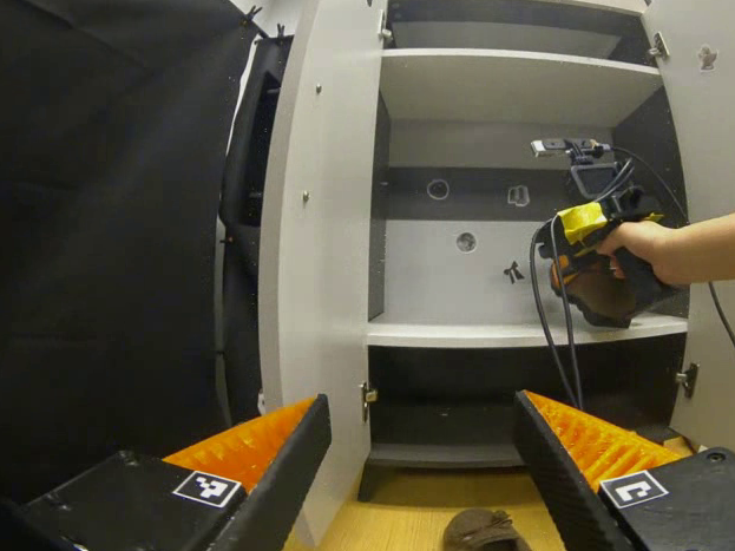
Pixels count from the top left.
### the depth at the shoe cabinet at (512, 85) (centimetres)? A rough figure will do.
53 centimeters, roughly.

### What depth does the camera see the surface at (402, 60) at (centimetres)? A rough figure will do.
The depth is 49 centimeters.

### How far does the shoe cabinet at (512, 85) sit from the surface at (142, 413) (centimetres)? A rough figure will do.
About 115 centimeters, straight-line.

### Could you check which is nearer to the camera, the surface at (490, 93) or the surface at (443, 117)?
Should be the surface at (490, 93).

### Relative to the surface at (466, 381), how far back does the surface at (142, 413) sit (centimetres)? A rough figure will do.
Around 10 centimeters deeper.

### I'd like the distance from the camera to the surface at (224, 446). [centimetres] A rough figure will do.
Its depth is about 11 centimeters.

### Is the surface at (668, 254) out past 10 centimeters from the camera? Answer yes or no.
Yes.

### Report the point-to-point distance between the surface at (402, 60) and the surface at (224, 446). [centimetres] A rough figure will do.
Around 59 centimeters, point to point.

